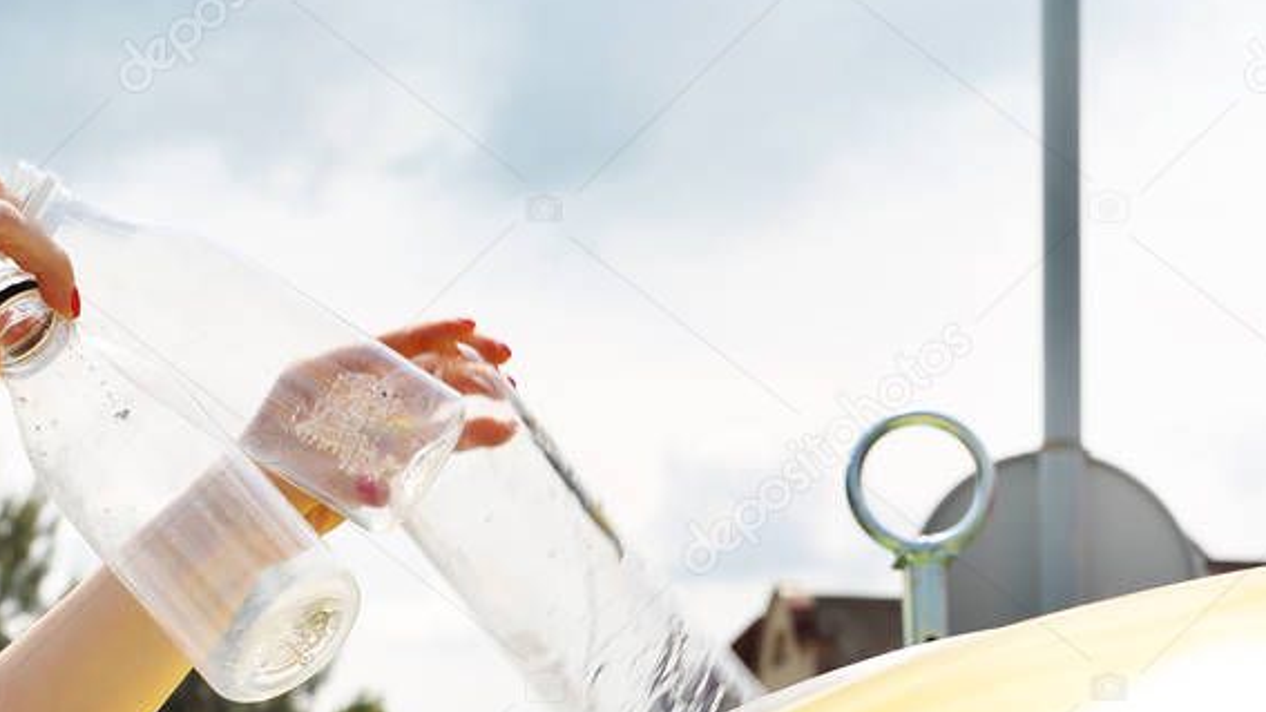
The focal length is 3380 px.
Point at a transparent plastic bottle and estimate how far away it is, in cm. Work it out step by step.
Pixel: (246, 358)
Edges: (7, 181), (434, 478)
Apparent span = √((434 - 7)² + (478 - 181)²) = 520 px
Physical span ≈ 18.5 cm
Distance = focal length · physical span / apparent span = 3380 · 18.5 / 520 = 120.2 cm
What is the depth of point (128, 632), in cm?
117.8
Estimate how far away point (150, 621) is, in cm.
117.8
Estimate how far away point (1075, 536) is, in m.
1.762
